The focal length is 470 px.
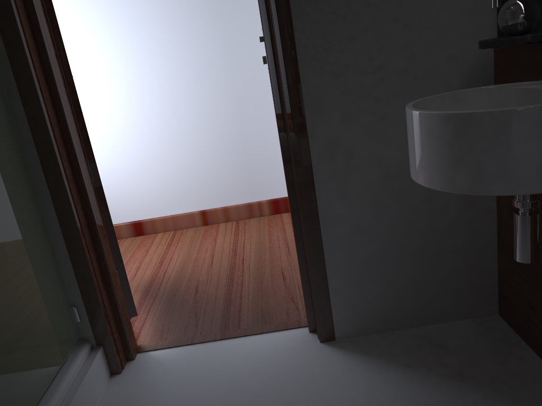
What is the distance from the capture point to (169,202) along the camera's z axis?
10.5 feet

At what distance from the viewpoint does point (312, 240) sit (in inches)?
63.8

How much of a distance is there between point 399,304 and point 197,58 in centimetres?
201

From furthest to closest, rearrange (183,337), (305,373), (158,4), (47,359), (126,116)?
(126,116) → (158,4) → (183,337) → (305,373) → (47,359)

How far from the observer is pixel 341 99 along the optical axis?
1.49 metres

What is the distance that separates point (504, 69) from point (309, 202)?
28.2 inches

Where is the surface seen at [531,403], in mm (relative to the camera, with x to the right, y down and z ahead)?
(727, 560, 1308)

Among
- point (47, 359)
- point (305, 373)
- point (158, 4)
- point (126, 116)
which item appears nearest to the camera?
point (47, 359)

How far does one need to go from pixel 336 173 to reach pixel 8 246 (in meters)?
1.01

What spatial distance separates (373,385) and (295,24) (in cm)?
114

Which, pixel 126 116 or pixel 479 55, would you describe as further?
pixel 126 116

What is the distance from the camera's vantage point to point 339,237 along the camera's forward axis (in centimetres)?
162

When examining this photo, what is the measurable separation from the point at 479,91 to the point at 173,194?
2329mm

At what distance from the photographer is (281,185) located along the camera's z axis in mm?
3200

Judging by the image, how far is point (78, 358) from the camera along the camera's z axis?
1.60 meters

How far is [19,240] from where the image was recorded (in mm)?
1393

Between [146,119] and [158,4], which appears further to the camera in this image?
[146,119]

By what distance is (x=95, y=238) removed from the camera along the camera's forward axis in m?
1.67

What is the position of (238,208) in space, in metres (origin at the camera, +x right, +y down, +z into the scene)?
(-0.22, 0.03, 3.21)

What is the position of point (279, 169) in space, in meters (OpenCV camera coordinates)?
(0.06, -0.23, 3.17)

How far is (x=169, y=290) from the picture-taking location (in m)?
2.35

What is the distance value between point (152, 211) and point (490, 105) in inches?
96.8
